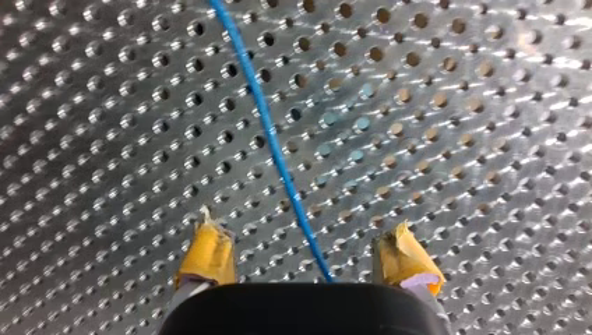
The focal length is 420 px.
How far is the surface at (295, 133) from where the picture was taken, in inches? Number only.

9.9

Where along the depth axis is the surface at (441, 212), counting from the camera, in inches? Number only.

10.3

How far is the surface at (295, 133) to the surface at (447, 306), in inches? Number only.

6.1

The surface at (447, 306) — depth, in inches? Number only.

11.1

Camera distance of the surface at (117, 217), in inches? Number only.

11.2

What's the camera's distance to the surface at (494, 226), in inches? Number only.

10.4

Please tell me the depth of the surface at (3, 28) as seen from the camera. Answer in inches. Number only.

9.7

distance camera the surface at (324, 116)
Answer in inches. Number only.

9.8

